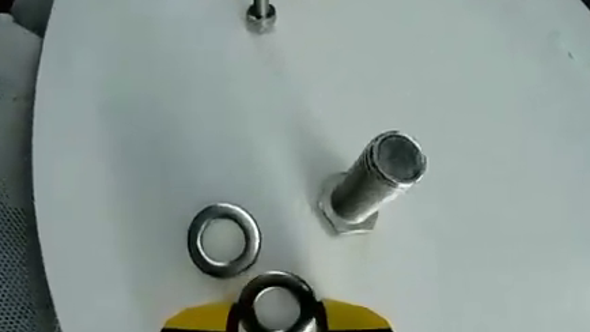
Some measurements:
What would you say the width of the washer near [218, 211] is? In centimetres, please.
About 3.5cm, judging by the image.
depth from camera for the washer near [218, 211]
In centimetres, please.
The depth is 13.9cm.
